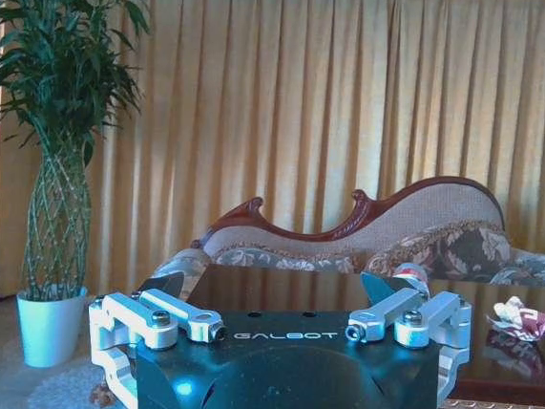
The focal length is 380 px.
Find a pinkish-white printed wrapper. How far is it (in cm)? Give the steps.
Location: (523, 323)
Edge pixels: (513, 335), (528, 308)
Apparent size = √((528 − 513)² + (335 − 308)²) = 31 px
True size ≈ 4.8 cm
Depth = focal length × true size / apparent size = 380 × 4.8 / 31 = 58.8 cm
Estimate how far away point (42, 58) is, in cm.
173.5
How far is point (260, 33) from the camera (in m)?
2.55
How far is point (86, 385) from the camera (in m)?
1.71
